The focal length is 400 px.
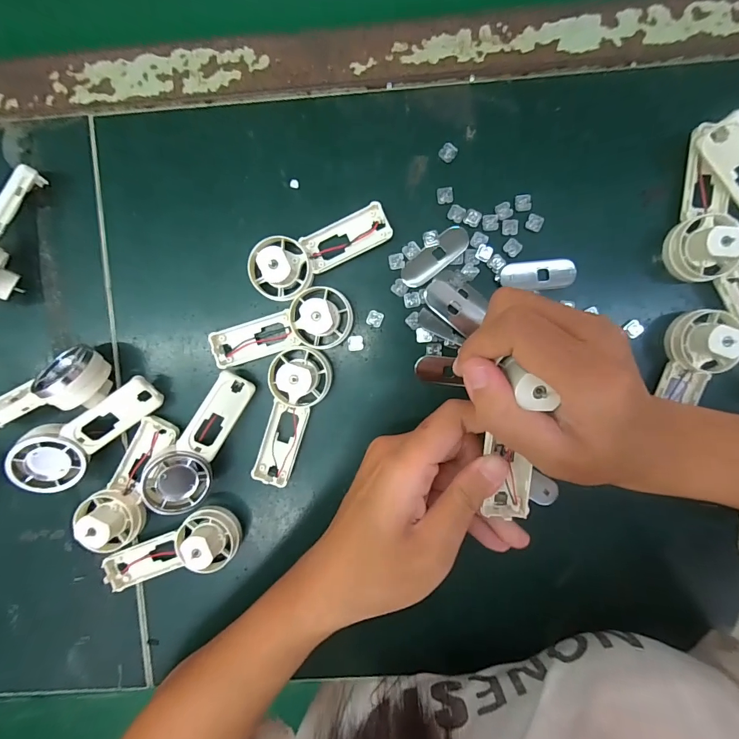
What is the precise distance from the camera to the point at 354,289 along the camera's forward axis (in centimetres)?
26.3

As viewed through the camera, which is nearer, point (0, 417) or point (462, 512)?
point (462, 512)

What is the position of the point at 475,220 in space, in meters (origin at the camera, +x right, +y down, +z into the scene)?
(0.069, -0.097, 0.253)

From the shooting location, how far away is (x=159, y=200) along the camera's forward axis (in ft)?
0.878

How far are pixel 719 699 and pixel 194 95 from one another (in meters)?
0.448

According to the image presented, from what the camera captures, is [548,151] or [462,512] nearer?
[462,512]

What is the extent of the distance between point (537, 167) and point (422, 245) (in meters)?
0.089

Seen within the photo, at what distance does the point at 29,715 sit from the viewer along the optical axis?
114.8 cm

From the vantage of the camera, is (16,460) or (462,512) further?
(16,460)

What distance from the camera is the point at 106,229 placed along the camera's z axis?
269mm

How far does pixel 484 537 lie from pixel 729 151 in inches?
10.18

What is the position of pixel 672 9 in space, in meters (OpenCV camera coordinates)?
(0.188, -0.223, 0.236)

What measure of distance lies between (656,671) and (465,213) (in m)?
0.281

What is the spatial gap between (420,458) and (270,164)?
0.695 ft

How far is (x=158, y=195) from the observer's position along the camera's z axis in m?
0.268

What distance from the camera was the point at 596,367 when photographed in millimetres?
145

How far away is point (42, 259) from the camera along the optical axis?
27.3cm

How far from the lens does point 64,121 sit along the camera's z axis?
0.863 feet

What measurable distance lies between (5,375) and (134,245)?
128mm

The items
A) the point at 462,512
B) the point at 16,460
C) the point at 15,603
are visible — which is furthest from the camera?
the point at 15,603

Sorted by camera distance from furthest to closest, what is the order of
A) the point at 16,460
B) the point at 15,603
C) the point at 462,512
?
the point at 15,603 > the point at 16,460 > the point at 462,512

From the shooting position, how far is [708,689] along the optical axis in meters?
0.197

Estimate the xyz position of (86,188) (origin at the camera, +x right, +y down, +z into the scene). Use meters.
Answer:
(-0.188, -0.120, 0.266)
